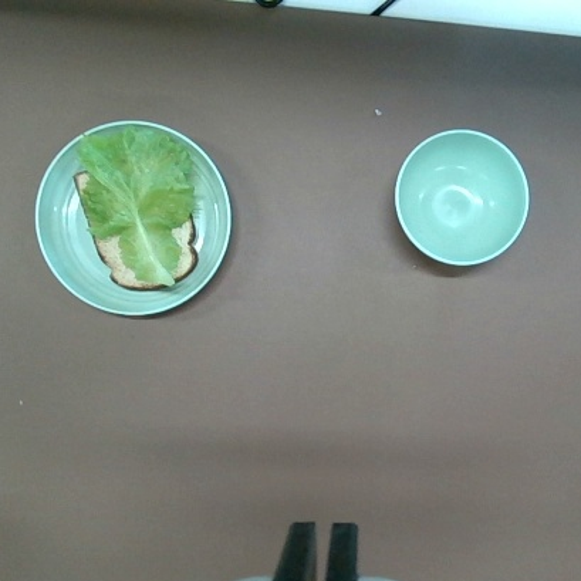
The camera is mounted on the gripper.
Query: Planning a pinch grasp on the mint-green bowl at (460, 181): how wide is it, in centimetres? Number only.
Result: 13.4
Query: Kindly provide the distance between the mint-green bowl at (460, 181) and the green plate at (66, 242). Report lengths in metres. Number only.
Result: 0.420
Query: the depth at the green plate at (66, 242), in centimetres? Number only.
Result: 57.3
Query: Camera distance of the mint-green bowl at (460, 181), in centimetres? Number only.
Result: 58.0
